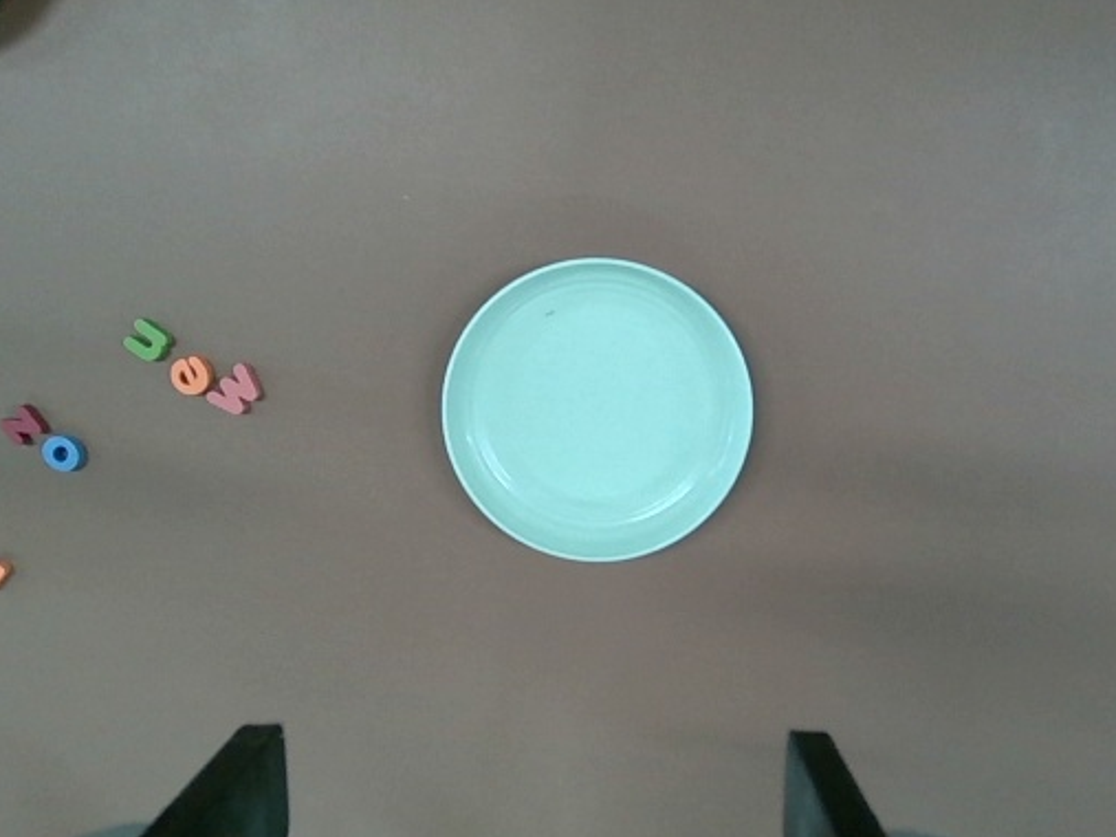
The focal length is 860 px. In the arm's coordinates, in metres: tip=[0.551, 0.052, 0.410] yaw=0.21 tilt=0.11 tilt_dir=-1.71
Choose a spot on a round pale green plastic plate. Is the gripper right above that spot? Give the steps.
Round pale green plastic plate: at (597, 390)
Spot straight below the gripper: (600, 394)
Error right in the picture ≈ -0.003 m
Error up in the picture ≈ 0.003 m
Picture right, in the arm's axes = (cos(yaw), sin(yaw)) = (cos(0.21), sin(0.21)) = (0.978, 0.208)
Picture up, in the arm's axes = (-sin(yaw), cos(yaw)) = (-0.208, 0.978)
Move = error right × picture right + error up × picture up = -0.003 × (0.978, 0.208) + 0.003 × (-0.208, 0.978) = (-0.004, 0.002) m
Target = tip + move = (0.551, 0.052) + (-0.004, 0.002) = (0.547, 0.054) m
Length of the move = √((-0.004)² + 0.002²) = 0.004 m
Lined up (within 0.02 m)? 0.004 < 0.02, so yes
